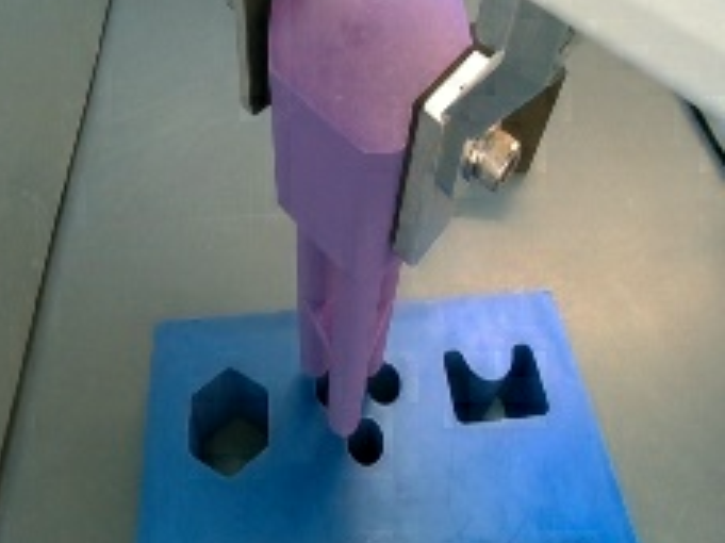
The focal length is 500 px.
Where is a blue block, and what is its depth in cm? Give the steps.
Position in the image: (490, 487)
Edge pixels: (145, 475), (611, 475)
Apparent size = 611 − 145 = 466 px
Physical size ≈ 22.4 cm
Distance from the camera = focal length × physical size ÷ apparent size = 500 × 22.4 ÷ 466 = 24.0 cm
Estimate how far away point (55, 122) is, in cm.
39.1
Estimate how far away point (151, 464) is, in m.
0.237
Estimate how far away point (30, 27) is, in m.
0.389
